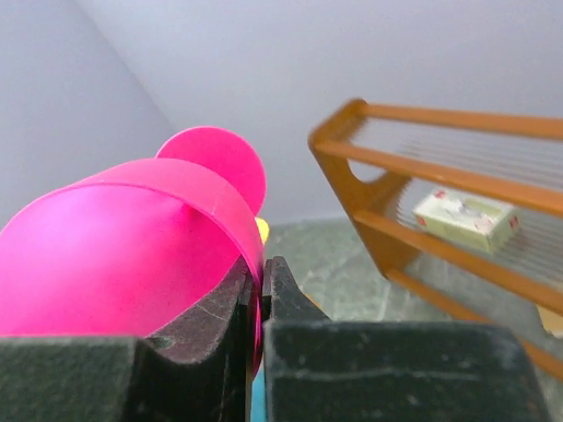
In this image, the depth of the point at (27, 22) is roughly 79.6cm.
In this image, the depth of the point at (98, 57) is roughly 89.6cm.
In this image, the depth of the point at (245, 219) is roughly 14.0cm.
